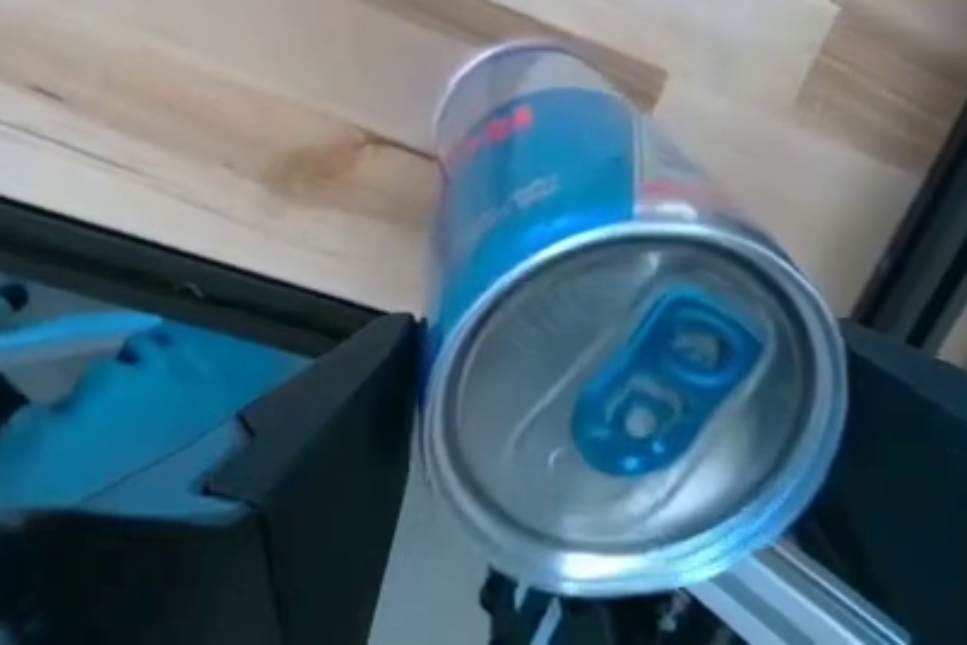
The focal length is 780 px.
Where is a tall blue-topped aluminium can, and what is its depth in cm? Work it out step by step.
Position in the image: (631, 364)
Endpoints: (432, 312), (838, 335)
Size in pixels = √((838 - 432)² + (335 - 312)²) = 407 px
Actual size ≈ 4.9 cm
Distance = focal length · actual size / size in pixels = 780 · 4.9 / 407 = 9.4 cm
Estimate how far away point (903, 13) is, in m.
0.222
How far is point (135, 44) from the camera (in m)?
0.201
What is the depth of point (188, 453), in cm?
6.6
